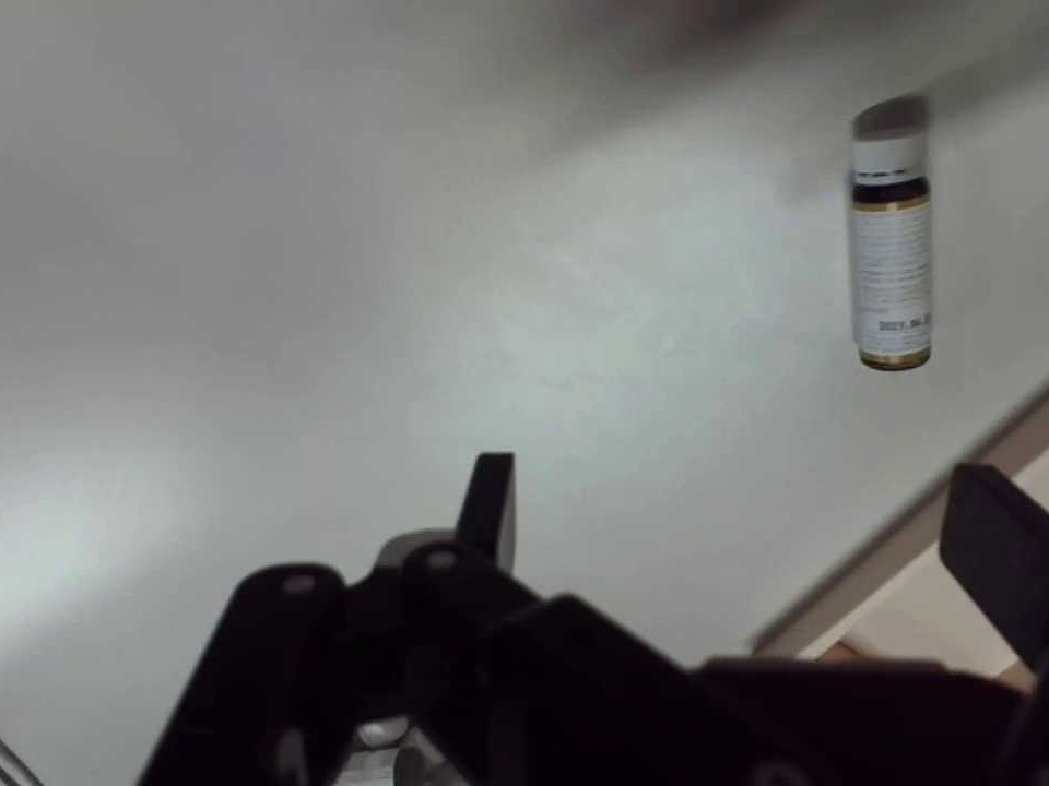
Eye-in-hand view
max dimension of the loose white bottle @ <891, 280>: 9.0cm.
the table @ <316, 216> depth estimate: 30.2cm.
